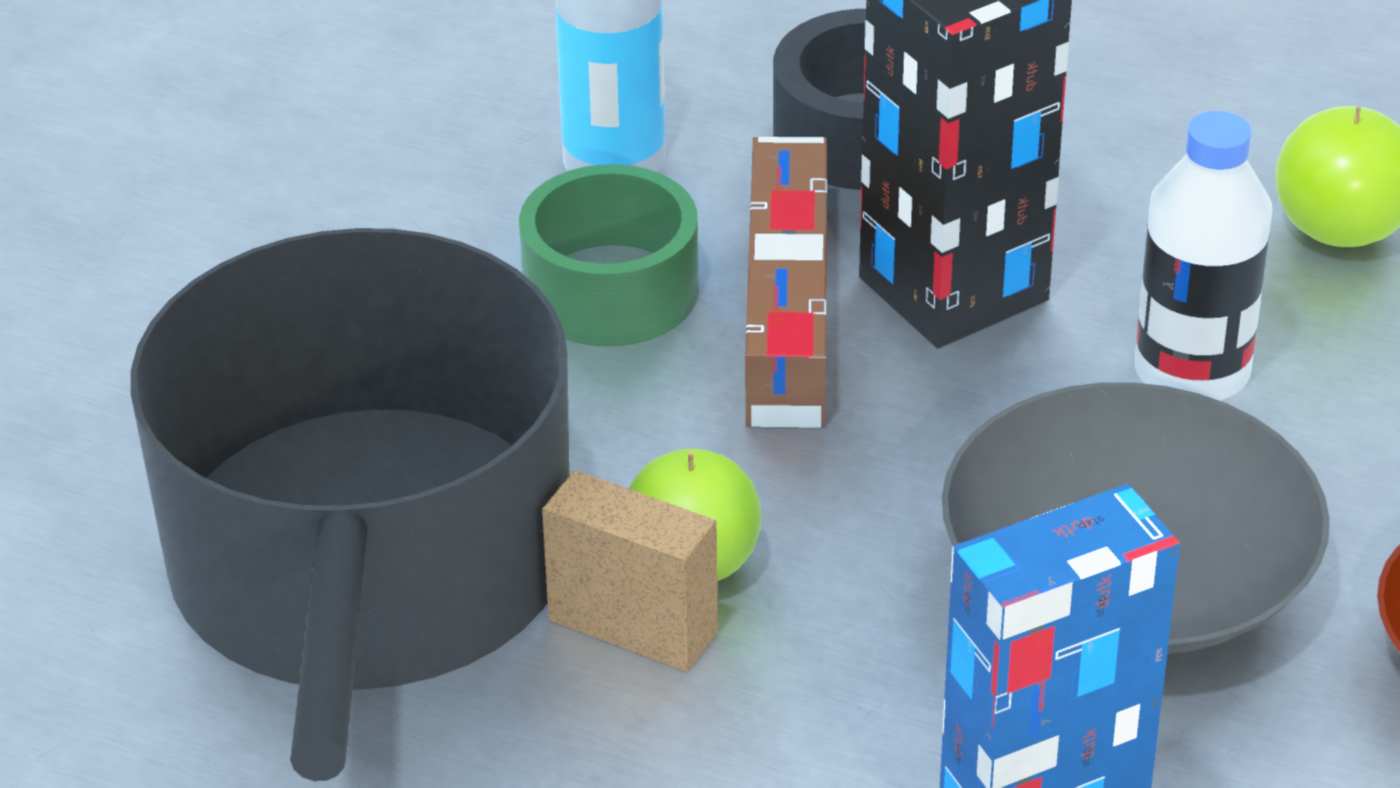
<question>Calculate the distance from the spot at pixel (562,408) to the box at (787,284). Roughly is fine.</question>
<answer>0.2 metres</answer>
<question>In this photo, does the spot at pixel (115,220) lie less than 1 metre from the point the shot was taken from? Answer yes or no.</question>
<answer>No</answer>
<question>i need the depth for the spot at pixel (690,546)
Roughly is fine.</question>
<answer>1.5 metres</answer>
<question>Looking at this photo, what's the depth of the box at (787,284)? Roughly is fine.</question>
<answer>1.6 metres</answer>
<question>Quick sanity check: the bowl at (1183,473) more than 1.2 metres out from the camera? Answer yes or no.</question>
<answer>Yes</answer>
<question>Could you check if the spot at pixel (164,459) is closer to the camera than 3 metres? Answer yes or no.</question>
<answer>Yes</answer>
